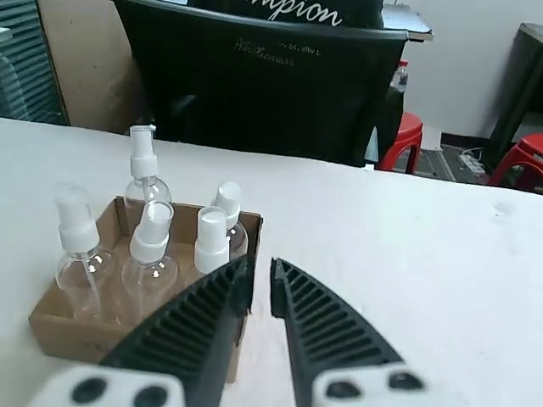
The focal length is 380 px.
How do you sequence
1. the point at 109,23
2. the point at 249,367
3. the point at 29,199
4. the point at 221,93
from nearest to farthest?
1. the point at 249,367
2. the point at 29,199
3. the point at 221,93
4. the point at 109,23

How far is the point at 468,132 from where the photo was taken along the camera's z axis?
230.6 centimetres

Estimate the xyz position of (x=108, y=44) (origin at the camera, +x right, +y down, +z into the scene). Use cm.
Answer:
(-54.4, -50.7, 122.2)

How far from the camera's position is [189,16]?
0.59 metres

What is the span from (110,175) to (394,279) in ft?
1.36

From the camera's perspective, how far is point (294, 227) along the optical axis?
0.49m

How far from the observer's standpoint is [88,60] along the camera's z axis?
119.5 cm

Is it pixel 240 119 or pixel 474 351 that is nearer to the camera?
pixel 474 351

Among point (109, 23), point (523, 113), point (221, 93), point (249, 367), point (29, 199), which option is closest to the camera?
point (249, 367)

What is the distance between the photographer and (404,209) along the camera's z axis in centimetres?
55.0

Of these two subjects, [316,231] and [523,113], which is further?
[523,113]

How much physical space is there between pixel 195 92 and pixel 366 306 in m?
0.50

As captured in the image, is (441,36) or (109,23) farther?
(441,36)

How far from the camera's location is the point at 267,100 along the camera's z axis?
2.291ft

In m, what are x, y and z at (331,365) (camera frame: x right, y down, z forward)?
(0.011, 0.035, 0.084)

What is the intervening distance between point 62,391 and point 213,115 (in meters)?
0.70

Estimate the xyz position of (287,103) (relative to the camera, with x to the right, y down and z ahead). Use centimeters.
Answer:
(1.5, -18.4, 69.9)

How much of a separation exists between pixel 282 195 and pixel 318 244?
10.5 cm

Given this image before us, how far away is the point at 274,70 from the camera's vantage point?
2.133 feet

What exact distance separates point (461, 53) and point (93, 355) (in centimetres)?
226.0

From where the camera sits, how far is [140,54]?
26.57 inches

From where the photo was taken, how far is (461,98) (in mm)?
2189

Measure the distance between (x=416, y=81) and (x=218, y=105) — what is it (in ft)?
5.80
